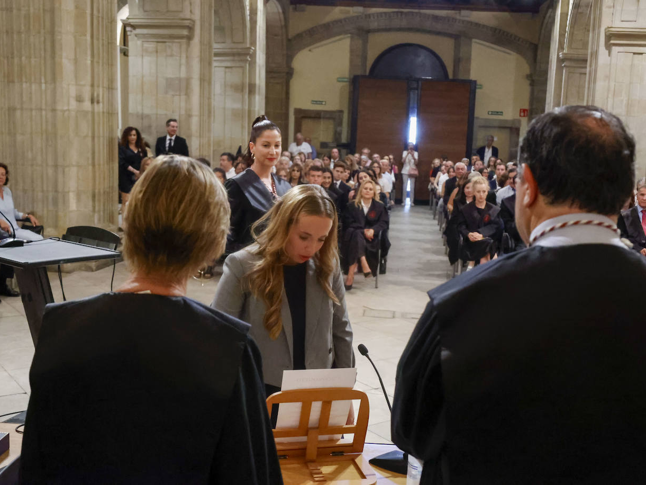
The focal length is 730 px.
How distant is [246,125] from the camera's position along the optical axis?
1589 cm

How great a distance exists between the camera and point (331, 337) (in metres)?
2.85

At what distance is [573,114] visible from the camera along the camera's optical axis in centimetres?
134

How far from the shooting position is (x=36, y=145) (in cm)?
842

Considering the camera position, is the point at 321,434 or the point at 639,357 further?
the point at 321,434

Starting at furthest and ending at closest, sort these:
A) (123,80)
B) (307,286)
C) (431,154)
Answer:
(431,154), (123,80), (307,286)

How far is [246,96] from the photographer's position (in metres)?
15.9

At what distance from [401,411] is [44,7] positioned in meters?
8.11

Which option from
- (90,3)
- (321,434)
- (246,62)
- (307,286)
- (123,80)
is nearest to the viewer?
(321,434)

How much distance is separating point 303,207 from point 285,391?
2.73 feet

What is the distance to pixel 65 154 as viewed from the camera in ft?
27.9

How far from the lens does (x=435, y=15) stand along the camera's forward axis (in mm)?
22829

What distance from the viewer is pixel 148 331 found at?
1.35 meters

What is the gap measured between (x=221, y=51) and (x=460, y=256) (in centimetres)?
917

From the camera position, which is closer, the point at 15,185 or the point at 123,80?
the point at 15,185

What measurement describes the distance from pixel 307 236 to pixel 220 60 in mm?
13988

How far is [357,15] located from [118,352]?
22784 mm

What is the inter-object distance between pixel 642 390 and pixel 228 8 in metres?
15.2

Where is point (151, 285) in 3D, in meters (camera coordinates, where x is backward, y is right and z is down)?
(-1.41, -0.33, 0.08)

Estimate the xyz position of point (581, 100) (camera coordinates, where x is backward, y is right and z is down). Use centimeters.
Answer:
(-1550, 552, -304)

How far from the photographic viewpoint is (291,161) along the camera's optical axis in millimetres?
15765

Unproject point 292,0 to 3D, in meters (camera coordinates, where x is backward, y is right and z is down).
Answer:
(-22.43, -0.92, -7.43)

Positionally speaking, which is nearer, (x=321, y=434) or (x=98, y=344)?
(x=98, y=344)
